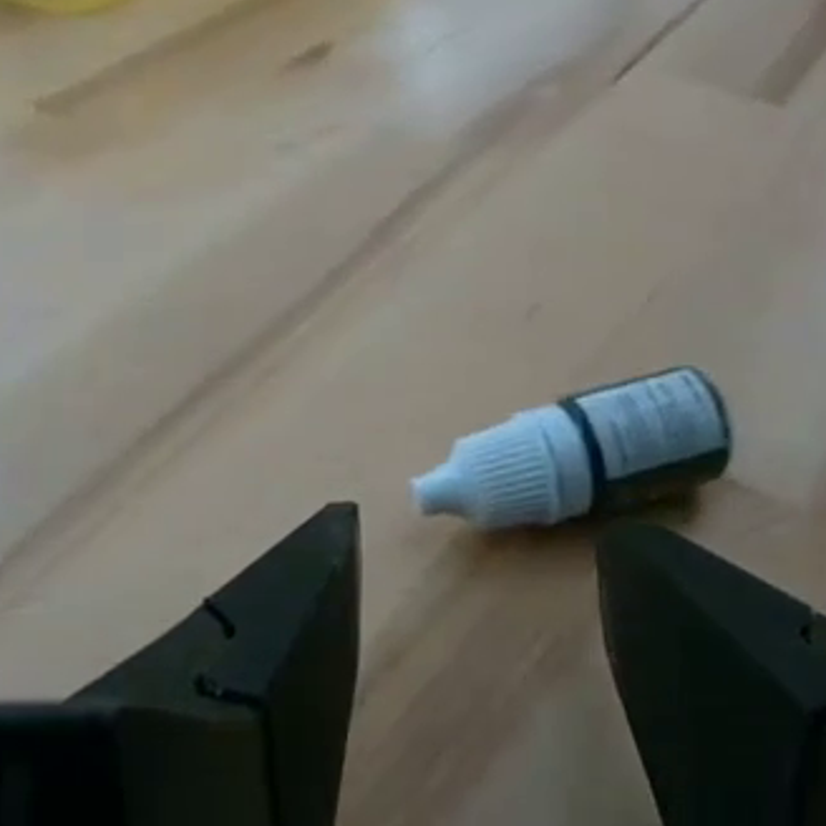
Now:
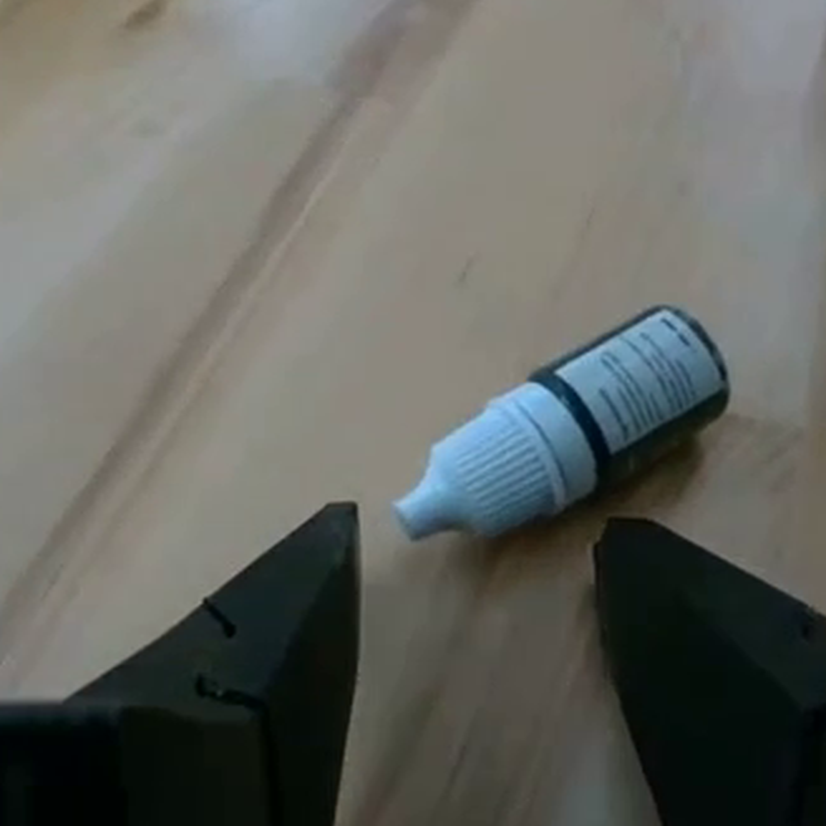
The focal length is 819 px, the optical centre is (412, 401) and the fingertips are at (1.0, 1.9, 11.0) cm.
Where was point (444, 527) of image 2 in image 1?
[451, 510]
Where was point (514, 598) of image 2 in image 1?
[499, 587]
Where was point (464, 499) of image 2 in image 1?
[473, 489]
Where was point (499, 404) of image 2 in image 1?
[523, 416]
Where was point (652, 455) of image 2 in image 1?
[649, 493]
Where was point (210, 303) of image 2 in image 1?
[295, 303]
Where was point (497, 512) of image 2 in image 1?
[497, 508]
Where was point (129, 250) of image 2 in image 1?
[242, 245]
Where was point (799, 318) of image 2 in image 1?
[823, 415]
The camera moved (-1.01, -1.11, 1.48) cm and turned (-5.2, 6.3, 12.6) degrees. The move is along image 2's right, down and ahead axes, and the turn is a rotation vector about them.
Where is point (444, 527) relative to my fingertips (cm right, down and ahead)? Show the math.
Match in image 1: (451, 510)
Lens distortion: small
With the camera's turn undone = (451, 510) rotated by (5.2, -6.3, -12.6) degrees = (376, 434)
Parallax in y = 434 - 527 = -93 px
Pixels from centre = 434 - 401 = 33 px
Depth = (focal length * move down - pixels from centre * move ahead) / parallax = (819 * (-1.11) - 33 * 1.48) / (-93) = (-909.09 - 48.84) / (-93) = -957.93 / (-93) = 10.3 cm
Right of the camera = (x - centre x) * depth / focal length = (444 - 412) * 10.3 / 819 = 0.4 cm
Down from the camera = (y - centre y) * depth / focal length = (527 - 401) * 10.3 / 819 = 1.6 cm
From the fingertips = (right, down, depth) - fingertips = (0.4, 1.6, 10.3) - (1.0, 1.9, 11.0) = (-0.6, -0.3, -0.7) cm
Is that point where the fingertips would close? yes
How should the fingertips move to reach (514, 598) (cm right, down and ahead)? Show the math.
Match in image 1: (499, 587)
Lens distortion: small
With the camera's turn undone = (499, 587) rotated by (5.2, -6.3, -12.6) degrees = (438, 497)
Parallax in y = 497 - 598 = -101 px
Pixels from centre = 497 - 401 = 96 px
Depth = (focal length * move down - pixels from centre * move ahead) / parallax = (819 * (-1.11) - 96 * 1.48) / (-101) = (-909.09 - 142.08) / (-101) = -1051.17 / (-101) = 10.4 cm
Right of the camera = (x - centre x) * depth / focal length = (514 - 412) * 10.4 / 819 = 1.3 cm
Down from the camera = (y - centre y) * depth / focal length = (598 - 401) * 10.4 / 819 = 2.5 cm
From the fingertips = (right, down, depth) - fingertips = (1.3, 2.5, 10.4) - (1.0, 1.9, 11.0) = (0.3, 0.6, -0.6) cm
Is that point where the fingertips would close? yes
